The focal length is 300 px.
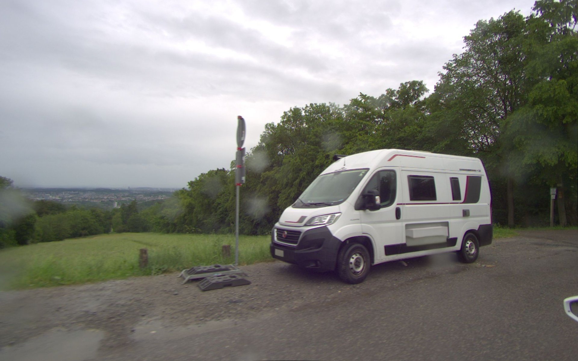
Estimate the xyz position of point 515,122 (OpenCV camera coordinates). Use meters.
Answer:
(12.74, -3.25, 16.81)

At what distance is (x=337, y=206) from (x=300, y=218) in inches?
26.7

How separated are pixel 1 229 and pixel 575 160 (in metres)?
91.6

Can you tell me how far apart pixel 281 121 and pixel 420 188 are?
52279 millimetres

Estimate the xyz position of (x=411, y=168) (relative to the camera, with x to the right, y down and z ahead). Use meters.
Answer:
(2.46, -0.28, 6.06)

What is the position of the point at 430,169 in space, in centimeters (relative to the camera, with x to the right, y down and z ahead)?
(300, -27, 636)

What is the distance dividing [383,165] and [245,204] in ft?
171

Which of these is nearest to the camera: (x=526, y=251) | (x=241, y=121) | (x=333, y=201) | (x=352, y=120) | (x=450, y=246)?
(x=333, y=201)

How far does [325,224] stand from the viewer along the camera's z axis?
4923 mm

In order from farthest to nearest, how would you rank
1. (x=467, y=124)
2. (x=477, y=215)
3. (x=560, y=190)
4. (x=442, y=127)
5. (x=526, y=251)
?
(x=442, y=127) → (x=467, y=124) → (x=560, y=190) → (x=526, y=251) → (x=477, y=215)

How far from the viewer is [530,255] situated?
23.8 feet

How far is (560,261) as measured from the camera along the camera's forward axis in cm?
639

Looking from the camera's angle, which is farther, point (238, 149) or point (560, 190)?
point (560, 190)

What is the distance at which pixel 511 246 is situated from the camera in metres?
8.48

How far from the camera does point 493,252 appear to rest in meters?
7.51

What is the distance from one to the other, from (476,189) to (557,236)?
6519mm

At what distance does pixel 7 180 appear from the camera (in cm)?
7589

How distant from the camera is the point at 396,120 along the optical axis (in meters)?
27.6

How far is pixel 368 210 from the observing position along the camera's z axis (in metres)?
5.34

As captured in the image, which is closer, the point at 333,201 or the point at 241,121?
the point at 333,201

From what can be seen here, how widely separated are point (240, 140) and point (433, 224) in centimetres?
434

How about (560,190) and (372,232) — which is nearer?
(372,232)

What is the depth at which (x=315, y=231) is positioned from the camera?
16.1 feet
